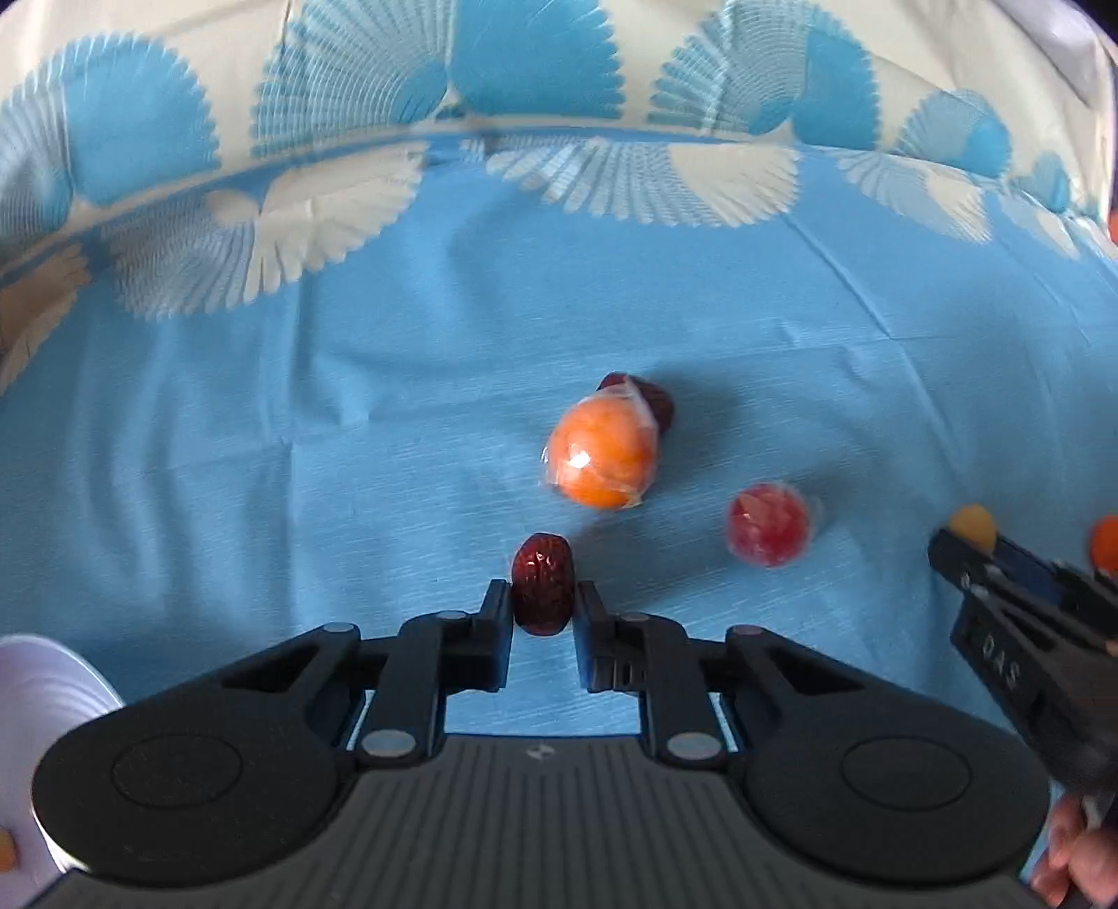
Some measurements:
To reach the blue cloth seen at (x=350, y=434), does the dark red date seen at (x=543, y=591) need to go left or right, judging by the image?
Left.
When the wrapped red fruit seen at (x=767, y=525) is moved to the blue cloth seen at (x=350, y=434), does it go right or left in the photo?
Left.
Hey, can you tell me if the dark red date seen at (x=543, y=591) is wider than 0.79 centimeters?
Yes.
